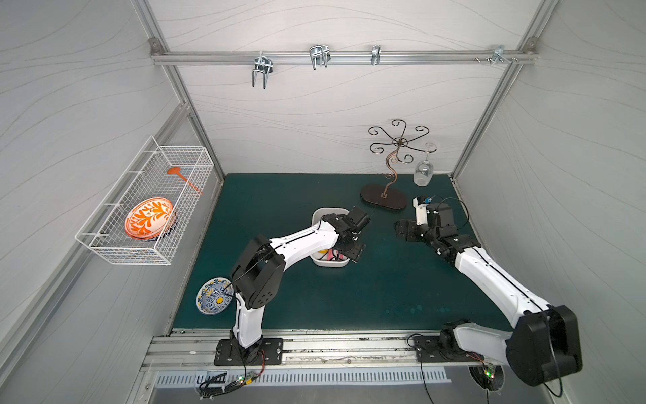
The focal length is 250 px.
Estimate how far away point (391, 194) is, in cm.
113.6
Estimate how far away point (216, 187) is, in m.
1.225
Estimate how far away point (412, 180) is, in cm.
99.3
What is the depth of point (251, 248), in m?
0.502
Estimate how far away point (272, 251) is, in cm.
50.5
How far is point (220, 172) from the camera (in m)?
1.210
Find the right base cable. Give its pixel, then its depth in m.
(418, 334), 0.752 m
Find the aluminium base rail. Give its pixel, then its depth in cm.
(432, 345), 75.2 cm
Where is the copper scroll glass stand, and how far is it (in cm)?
(375, 195), 113.6 cm
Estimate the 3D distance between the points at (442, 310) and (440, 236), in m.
0.345
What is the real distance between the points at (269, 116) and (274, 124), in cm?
4.0
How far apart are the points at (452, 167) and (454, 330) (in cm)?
83.1
